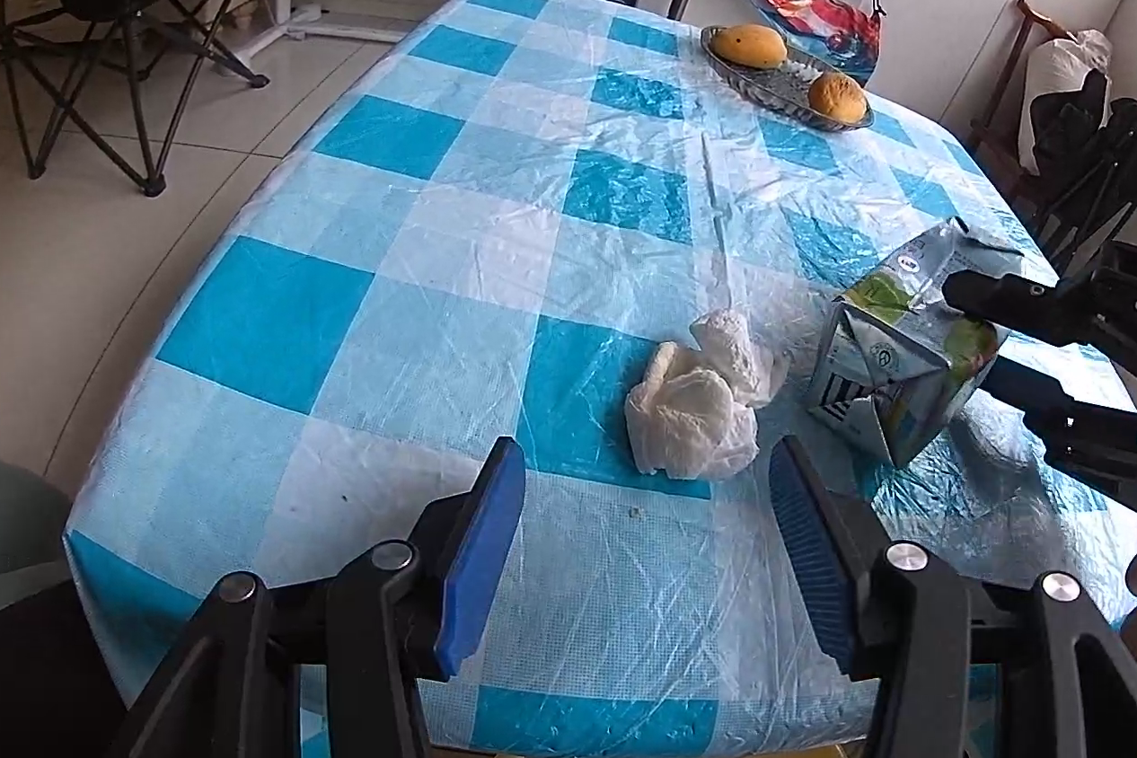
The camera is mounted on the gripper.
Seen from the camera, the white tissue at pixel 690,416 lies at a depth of 5.7 inches.
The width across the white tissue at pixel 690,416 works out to 1.4 inches.
